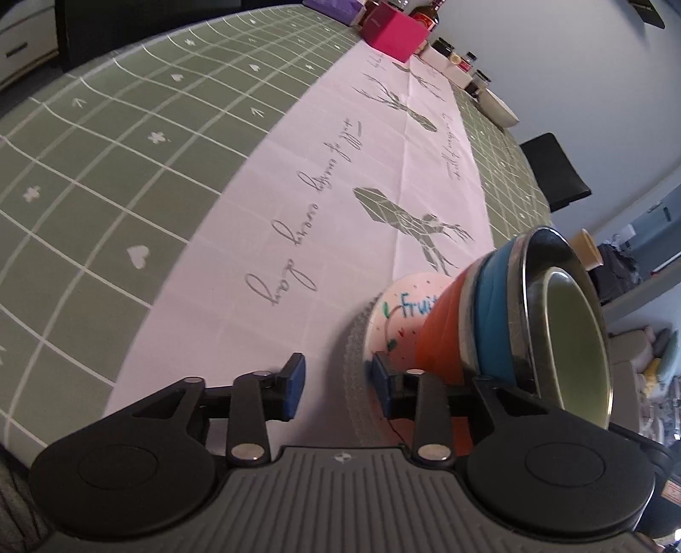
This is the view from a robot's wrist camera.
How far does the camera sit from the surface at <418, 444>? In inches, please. 2.5 in
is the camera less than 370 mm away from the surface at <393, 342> yep
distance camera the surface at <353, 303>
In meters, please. 0.216 m
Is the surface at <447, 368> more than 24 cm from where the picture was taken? nope
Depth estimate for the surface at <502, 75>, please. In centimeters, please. 85.2 cm
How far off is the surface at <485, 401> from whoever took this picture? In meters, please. 0.079 m
